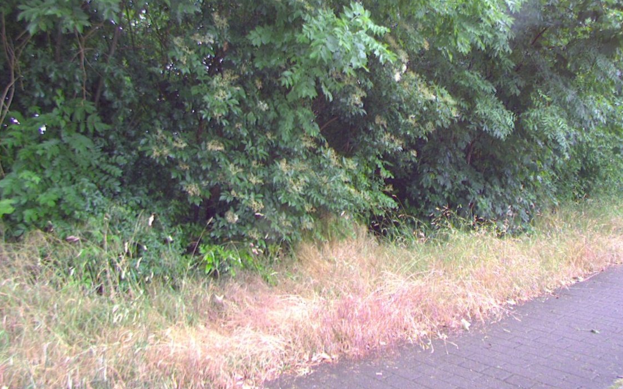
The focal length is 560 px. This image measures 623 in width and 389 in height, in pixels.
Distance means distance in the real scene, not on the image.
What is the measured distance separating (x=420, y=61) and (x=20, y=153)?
540cm

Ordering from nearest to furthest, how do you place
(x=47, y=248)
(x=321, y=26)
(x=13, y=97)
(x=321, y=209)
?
(x=321, y=26)
(x=47, y=248)
(x=13, y=97)
(x=321, y=209)

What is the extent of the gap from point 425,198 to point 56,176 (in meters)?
5.58

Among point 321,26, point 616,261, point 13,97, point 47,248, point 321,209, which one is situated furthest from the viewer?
point 616,261

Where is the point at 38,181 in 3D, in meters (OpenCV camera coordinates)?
(-2.14, -0.10, 4.26)

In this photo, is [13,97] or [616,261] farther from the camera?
[616,261]

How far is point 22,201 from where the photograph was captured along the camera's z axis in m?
4.06

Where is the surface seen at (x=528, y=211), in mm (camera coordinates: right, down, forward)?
(3785, 273, 9939)

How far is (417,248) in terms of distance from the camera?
6712 mm

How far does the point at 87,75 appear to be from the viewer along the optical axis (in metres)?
4.37

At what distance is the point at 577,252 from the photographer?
24.8ft

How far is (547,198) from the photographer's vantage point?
9.93 meters

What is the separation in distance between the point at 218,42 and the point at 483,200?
4928 mm

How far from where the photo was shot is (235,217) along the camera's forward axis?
5173 mm

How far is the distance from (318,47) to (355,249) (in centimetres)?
352

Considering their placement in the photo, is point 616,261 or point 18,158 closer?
point 18,158

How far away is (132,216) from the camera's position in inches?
176

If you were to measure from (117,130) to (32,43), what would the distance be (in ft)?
3.43

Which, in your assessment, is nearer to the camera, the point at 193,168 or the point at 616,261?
the point at 193,168

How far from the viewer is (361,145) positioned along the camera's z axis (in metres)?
6.22

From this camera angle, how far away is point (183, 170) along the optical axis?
4676 millimetres

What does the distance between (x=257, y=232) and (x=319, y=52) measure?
219cm

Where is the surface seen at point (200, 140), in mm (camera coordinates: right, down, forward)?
(-996, -466, 4909)
